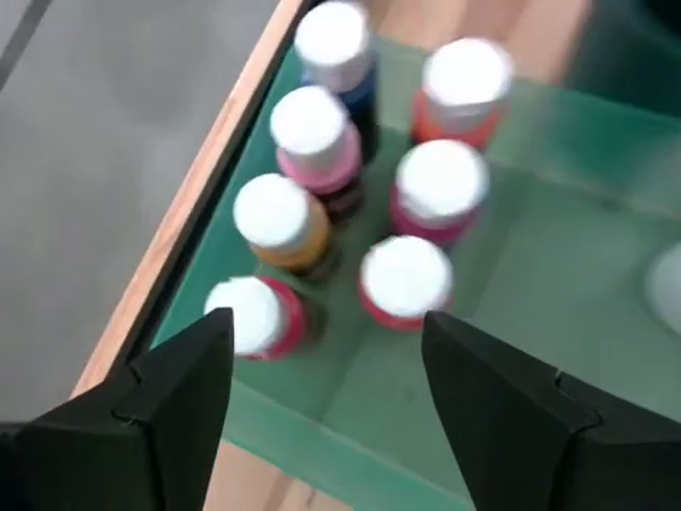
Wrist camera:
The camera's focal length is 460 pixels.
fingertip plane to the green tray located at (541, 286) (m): 0.120
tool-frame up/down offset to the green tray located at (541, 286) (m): 0.038 down
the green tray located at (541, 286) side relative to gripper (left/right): right
